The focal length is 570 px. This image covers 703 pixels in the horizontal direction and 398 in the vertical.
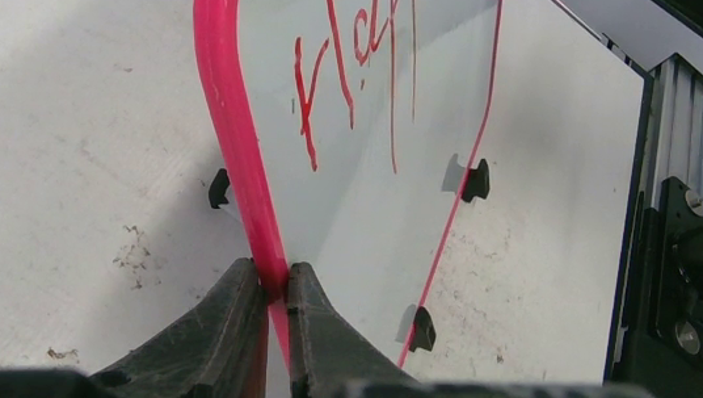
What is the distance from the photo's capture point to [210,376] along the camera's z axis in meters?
0.073

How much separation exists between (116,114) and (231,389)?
30.1 cm

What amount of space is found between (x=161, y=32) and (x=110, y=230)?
5.87 inches

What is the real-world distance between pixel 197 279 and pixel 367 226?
152 mm

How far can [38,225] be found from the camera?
28.8 cm

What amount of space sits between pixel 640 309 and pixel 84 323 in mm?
446

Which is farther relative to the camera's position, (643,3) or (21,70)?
(643,3)

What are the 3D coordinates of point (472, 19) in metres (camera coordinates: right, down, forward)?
(0.063, -0.094, 0.306)

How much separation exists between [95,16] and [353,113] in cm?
26.8

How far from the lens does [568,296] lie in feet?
1.584

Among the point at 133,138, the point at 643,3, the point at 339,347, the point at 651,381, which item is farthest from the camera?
the point at 643,3

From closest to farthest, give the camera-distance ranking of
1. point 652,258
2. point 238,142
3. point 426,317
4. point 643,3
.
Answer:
point 238,142 < point 426,317 < point 652,258 < point 643,3

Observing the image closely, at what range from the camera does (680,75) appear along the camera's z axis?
742 millimetres

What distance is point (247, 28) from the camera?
0.343ft

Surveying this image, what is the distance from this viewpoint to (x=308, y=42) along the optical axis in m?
0.130

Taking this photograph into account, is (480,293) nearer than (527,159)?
Yes

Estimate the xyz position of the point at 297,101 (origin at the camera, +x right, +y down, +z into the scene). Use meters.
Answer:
(-0.013, -0.022, 0.132)

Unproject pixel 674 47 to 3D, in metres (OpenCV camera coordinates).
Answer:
(0.393, -0.184, 0.734)

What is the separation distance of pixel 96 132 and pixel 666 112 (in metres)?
0.631

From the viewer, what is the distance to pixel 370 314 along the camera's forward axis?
23.8 centimetres

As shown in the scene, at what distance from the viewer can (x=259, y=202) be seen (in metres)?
0.122

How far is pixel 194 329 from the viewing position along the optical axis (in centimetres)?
9.4

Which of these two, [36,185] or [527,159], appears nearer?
[36,185]
